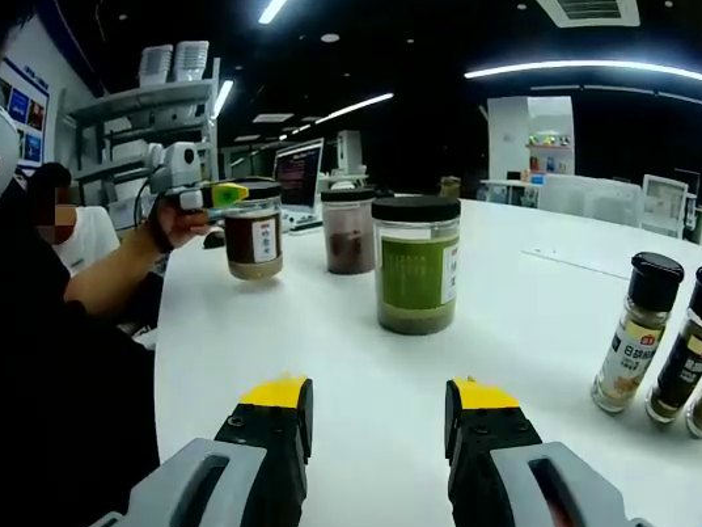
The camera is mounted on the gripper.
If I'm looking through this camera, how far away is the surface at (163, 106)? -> about 72.7 inches
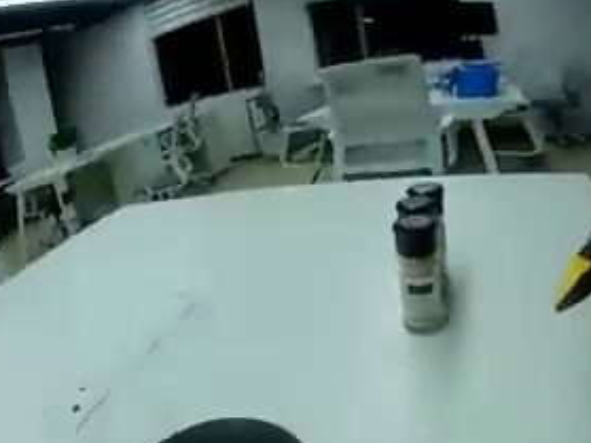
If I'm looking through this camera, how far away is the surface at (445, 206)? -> about 27.7 inches
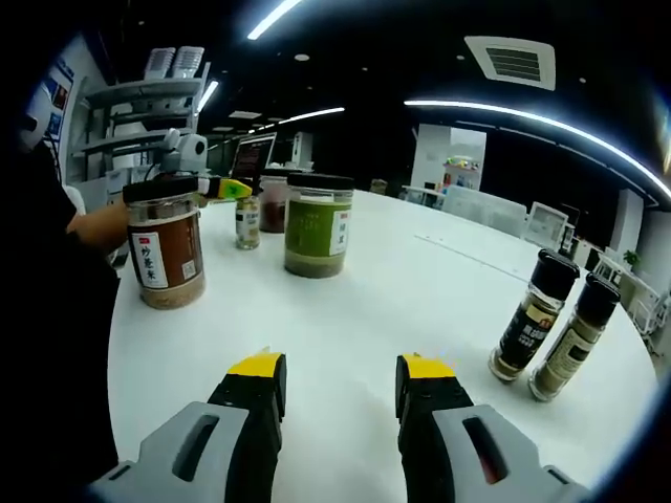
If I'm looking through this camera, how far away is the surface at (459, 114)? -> about 139.2 inches
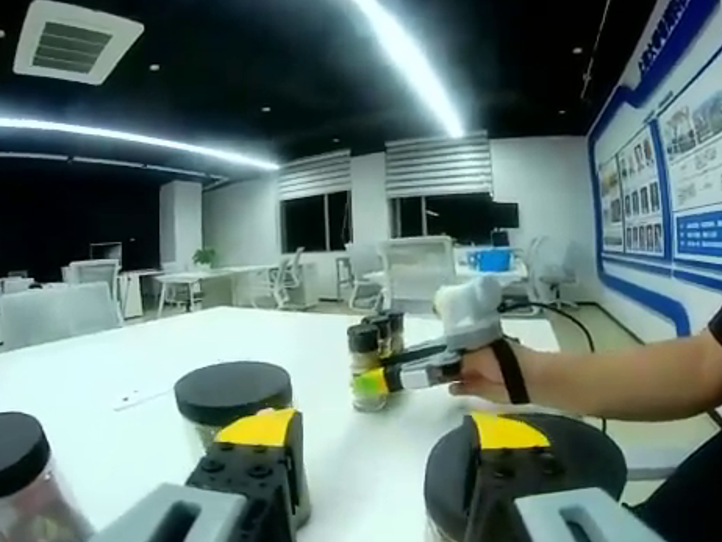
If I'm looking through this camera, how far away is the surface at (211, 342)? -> about 28.5 inches
